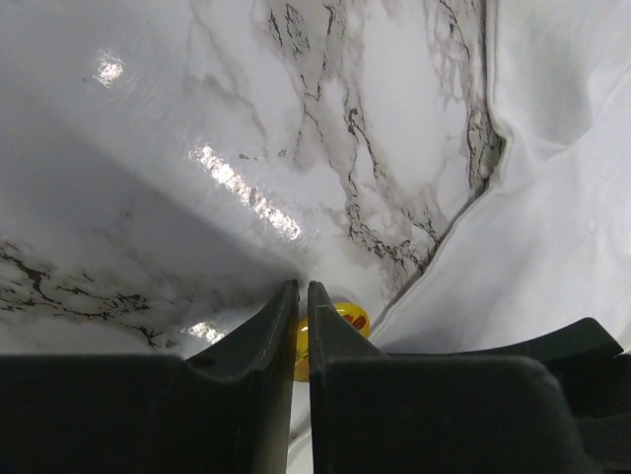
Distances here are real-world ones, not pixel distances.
- Measure point (537,406) to point (427,83), straight line.
- ~14.7 cm
- What's the length of the vector from point (525,44) to point (39,89)?
- ~18.9 cm
- Need depth of point (39,89) from the camera.
- Roughly 8.8 cm from the viewpoint.
